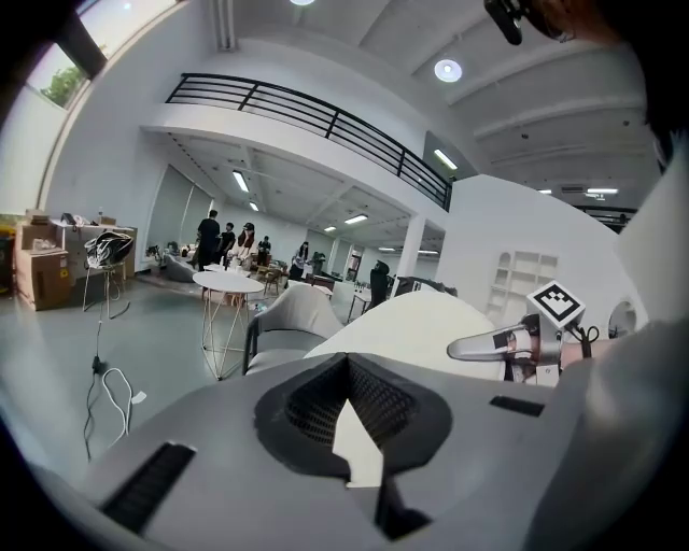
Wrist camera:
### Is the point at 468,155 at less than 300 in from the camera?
Yes.

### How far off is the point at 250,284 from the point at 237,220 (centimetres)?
549.5 cm.

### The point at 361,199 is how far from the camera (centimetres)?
363.4 cm.

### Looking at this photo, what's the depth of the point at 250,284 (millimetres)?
1079 mm.

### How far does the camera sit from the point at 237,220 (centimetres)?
507.7 cm.

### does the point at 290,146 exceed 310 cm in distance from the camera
No.

